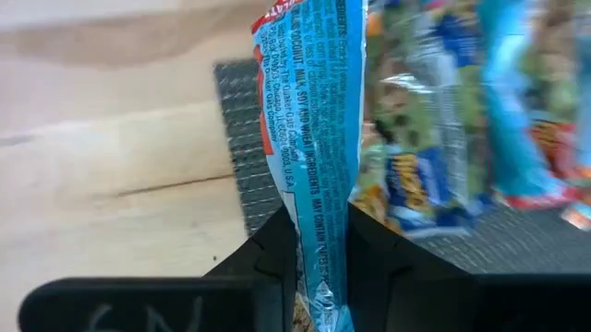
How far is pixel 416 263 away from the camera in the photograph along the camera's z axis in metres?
0.062

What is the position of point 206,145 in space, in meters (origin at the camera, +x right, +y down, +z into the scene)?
(-0.044, -0.010, 0.153)

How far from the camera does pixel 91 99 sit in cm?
14.0

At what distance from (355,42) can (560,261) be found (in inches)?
9.41

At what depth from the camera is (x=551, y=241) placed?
20.4 cm

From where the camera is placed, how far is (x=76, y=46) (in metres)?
0.135

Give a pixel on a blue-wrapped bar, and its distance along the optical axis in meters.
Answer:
(314, 110), 0.076 meters

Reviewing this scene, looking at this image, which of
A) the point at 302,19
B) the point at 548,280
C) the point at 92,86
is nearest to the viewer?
the point at 548,280

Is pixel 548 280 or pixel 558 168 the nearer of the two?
pixel 548 280

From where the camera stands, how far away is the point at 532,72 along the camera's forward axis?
0.530ft

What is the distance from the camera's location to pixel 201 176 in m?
0.155

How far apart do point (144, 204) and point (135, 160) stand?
0.073 feet

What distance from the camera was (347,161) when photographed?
0.079 m

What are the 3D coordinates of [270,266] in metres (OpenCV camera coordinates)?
(-0.005, 0.021, 0.060)

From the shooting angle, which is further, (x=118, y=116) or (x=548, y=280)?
(x=118, y=116)

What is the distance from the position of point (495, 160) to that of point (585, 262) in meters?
0.126

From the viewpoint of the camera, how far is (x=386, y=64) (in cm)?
14.0

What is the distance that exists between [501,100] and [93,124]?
8.09 inches
